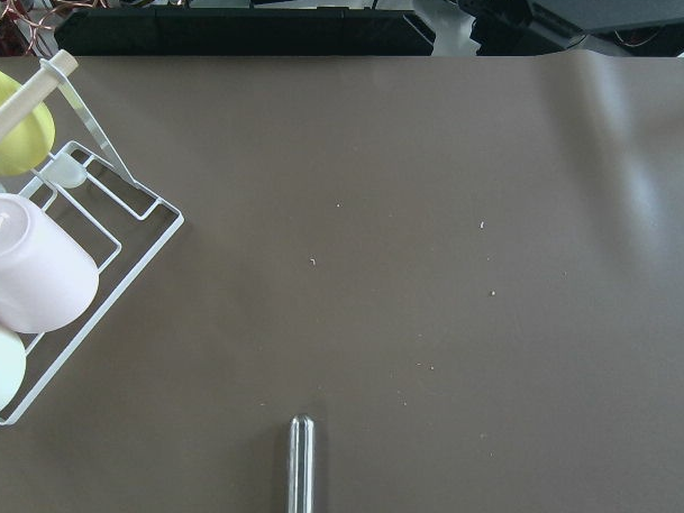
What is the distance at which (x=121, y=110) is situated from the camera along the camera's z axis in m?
0.53

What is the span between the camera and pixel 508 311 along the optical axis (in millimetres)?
506

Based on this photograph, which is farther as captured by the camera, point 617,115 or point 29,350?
point 617,115

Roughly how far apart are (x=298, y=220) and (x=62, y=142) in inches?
9.52

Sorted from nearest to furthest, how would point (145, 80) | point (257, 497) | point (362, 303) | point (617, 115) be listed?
point (257, 497) → point (362, 303) → point (145, 80) → point (617, 115)

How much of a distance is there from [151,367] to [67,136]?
0.24 meters

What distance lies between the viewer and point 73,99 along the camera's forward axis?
0.37 metres

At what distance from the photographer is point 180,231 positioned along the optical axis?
19.49 inches

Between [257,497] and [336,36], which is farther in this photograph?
[336,36]

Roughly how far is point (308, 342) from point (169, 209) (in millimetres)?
185

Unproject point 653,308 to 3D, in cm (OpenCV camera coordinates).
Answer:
(31.4, 5.2, 52.4)

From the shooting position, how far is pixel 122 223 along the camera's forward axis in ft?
1.61

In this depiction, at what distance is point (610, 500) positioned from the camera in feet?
1.51

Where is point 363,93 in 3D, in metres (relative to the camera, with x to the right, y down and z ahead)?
(0.023, -0.175, 0.565)

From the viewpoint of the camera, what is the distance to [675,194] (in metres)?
0.57

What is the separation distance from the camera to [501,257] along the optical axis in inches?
20.59

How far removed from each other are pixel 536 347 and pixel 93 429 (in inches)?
15.82

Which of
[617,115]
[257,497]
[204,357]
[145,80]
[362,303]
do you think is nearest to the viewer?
[257,497]

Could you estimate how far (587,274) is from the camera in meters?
0.53

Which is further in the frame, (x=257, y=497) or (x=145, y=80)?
(x=145, y=80)

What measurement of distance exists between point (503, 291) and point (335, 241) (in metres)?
0.17

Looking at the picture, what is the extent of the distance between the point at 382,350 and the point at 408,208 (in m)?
0.15

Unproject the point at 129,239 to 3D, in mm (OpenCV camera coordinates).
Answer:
(-197, -16, 487)
